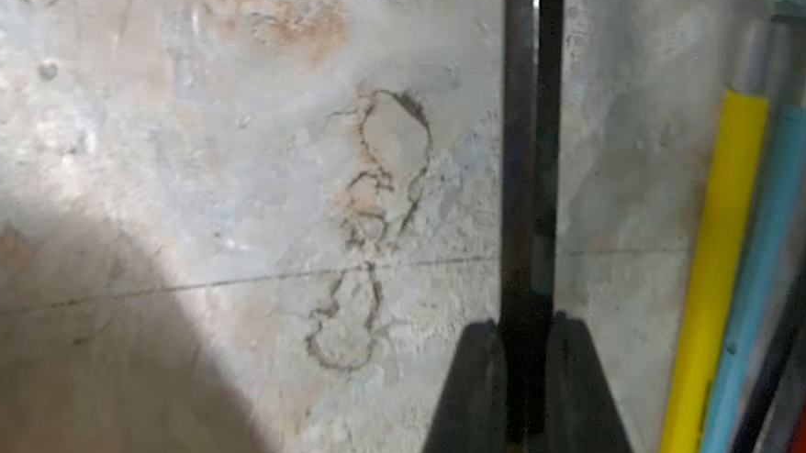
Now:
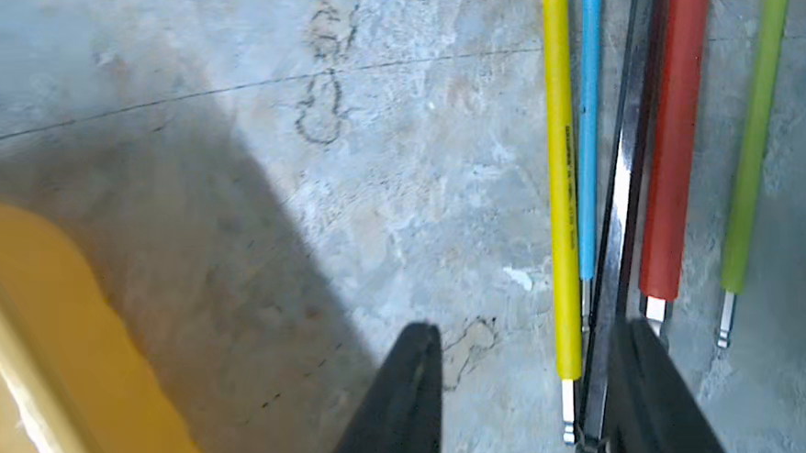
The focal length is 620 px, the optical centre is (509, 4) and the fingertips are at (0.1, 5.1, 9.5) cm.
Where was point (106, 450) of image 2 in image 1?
out of view
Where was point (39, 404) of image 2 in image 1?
out of view
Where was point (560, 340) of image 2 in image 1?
out of view
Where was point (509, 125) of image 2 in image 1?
[621, 353]
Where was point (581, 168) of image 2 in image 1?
[713, 418]
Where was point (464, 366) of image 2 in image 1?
out of view
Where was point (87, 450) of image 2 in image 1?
out of view
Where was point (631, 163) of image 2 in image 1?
[789, 424]
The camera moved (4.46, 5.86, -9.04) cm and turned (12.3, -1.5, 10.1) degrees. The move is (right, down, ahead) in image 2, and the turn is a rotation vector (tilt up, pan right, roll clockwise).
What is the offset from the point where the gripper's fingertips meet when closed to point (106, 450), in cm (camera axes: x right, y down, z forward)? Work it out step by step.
In image 1: out of view, so can't triangulate
Depth ~ 13.0 cm
Right of the camera ~ -8.5 cm
Down from the camera ~ 8.8 cm
From the fingertips = (right, down, depth) - fingertips = (-8.5, 8.8, 13.0) - (0.1, 5.1, 9.5) = (-8.6, 3.7, 3.5) cm
Between the fingers? no
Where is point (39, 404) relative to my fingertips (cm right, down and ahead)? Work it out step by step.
In image 1: out of view, so can't triangulate
Depth ~ 12.3 cm
Right of the camera ~ -9.4 cm
Down from the camera ~ 7.5 cm
From the fingertips = (right, down, depth) - fingertips = (-9.4, 7.5, 12.3) - (0.1, 5.1, 9.5) = (-9.5, 2.4, 2.8) cm
Between the fingers? no
